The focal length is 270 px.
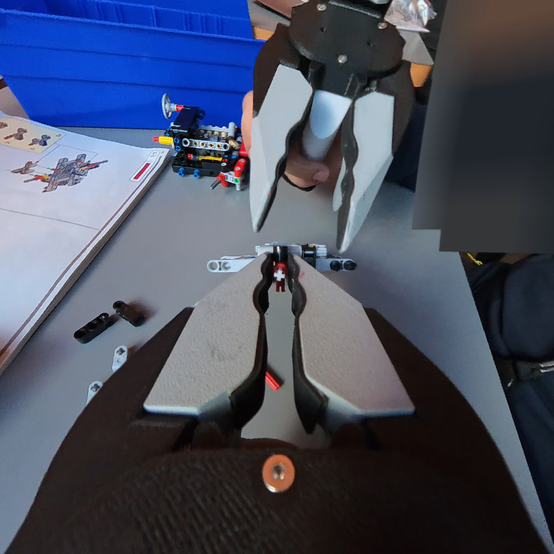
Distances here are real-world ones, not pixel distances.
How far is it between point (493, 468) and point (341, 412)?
1.19 inches

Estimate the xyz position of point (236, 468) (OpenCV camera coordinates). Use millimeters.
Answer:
(-7, 35, 50)

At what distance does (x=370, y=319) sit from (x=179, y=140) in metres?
0.27

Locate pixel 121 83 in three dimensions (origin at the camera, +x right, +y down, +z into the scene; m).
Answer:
(-0.168, -0.209, 0.304)

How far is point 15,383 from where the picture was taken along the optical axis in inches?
6.48

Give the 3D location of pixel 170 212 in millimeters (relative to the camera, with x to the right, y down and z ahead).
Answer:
(-102, -62, 267)

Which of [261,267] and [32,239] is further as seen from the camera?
[32,239]

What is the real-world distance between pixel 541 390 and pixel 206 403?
28.7 cm

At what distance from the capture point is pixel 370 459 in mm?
51

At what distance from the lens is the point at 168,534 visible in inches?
1.67

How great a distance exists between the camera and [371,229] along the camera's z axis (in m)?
0.29

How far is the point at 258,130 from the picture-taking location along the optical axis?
0.15m

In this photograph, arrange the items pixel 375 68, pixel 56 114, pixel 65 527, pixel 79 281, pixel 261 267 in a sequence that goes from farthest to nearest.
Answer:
pixel 56 114
pixel 79 281
pixel 375 68
pixel 261 267
pixel 65 527

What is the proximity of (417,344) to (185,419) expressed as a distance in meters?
0.20

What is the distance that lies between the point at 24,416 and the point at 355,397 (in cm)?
19.0

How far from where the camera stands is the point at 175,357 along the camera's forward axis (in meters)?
0.08

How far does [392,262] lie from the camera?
0.26 metres

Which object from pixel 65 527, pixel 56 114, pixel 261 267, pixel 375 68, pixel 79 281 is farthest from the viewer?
pixel 56 114

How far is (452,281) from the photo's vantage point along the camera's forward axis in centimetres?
25.9

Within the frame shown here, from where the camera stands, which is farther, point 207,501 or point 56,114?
point 56,114

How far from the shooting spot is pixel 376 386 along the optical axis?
68mm

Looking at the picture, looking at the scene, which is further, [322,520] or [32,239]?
[32,239]

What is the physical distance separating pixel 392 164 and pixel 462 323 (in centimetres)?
19.8
